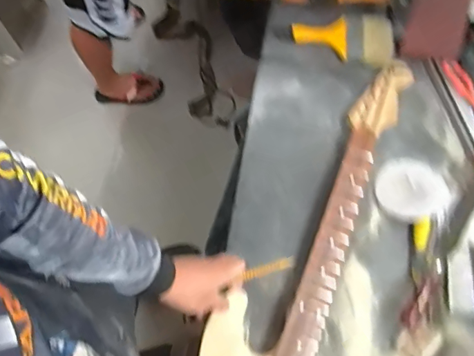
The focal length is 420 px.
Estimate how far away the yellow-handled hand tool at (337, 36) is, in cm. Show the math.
Edge pixels: (293, 40), (394, 40)
Real span across the line of sight ≈ 19.7 cm
Span in the image = 394 − 293 = 101 px
Depth = focal length × real span / span in the image = 420 × 19.7 / 101 = 81.9 cm
